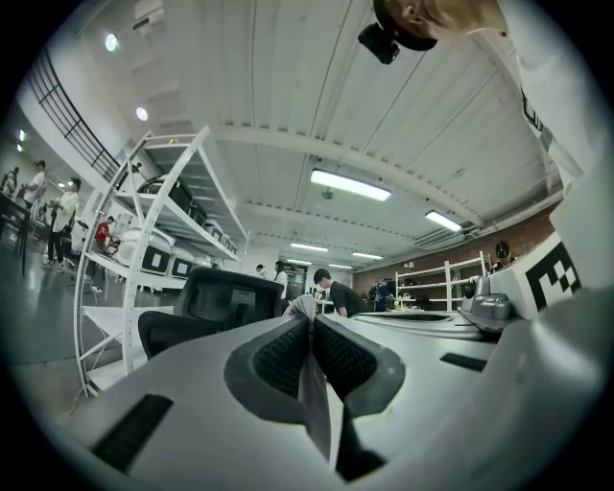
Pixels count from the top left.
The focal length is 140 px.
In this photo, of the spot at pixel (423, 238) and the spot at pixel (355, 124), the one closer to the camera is the spot at pixel (355, 124).
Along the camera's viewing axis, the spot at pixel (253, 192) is 2.90 meters out.
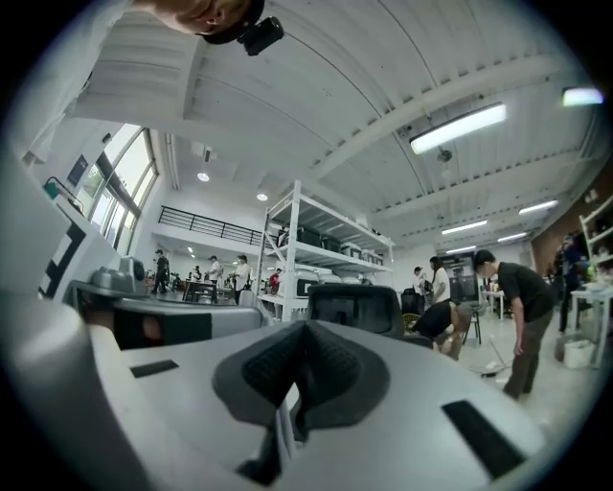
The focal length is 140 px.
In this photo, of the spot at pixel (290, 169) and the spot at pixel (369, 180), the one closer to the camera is the spot at pixel (290, 169).
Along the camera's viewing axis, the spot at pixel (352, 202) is 2.76 meters out.
